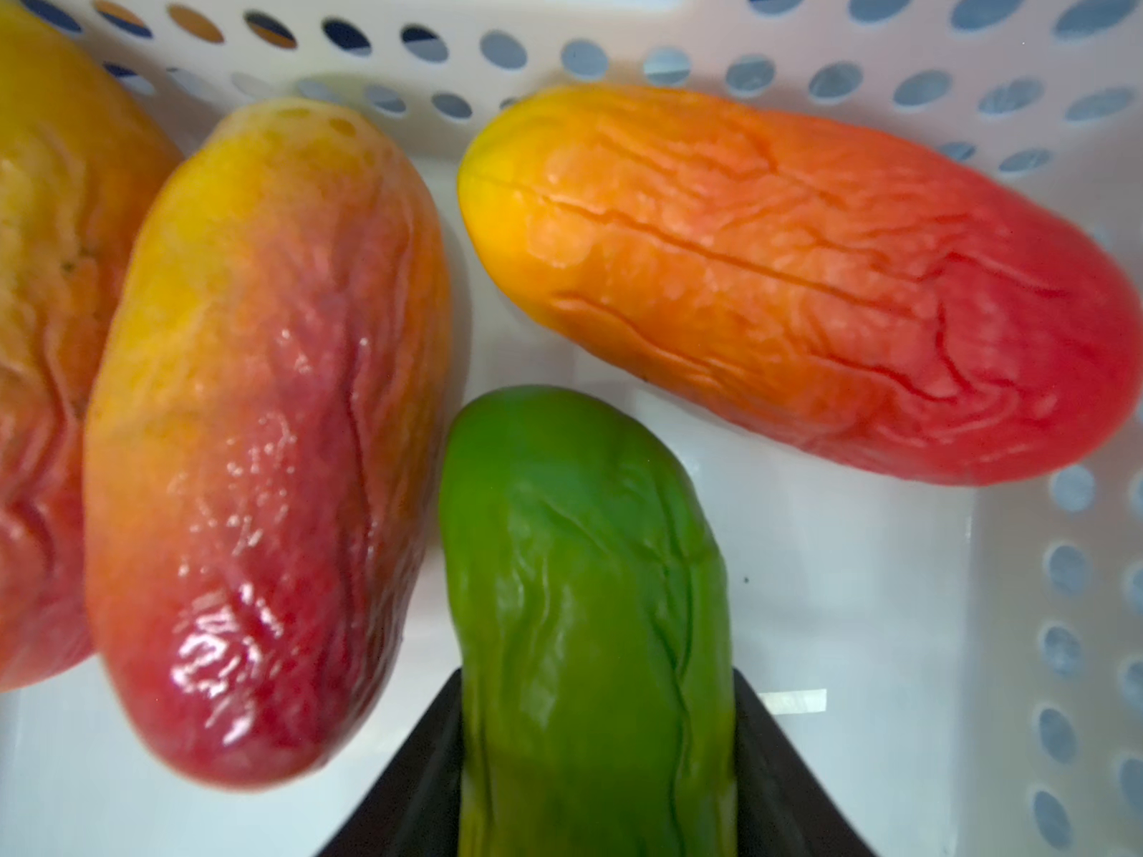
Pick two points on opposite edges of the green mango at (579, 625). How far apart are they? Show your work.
True size ~ 4.0 cm
Edge pixels: (458, 632), (728, 617)
Size in pixels = sqrt((728 - 458)**2 + (632 - 617)**2) = 270 px
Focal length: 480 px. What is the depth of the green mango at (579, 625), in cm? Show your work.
Depth = focal length * true size / size in pixels = 480 * 4.0 / 270 = 7.1 cm
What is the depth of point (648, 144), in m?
0.073
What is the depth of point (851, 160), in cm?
7.1
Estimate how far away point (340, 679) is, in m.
0.080
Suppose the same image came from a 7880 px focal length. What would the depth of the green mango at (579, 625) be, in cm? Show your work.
Depth = focal length * true size / size in pixels = 7880 * 4.0 / 270 = 116.7 cm
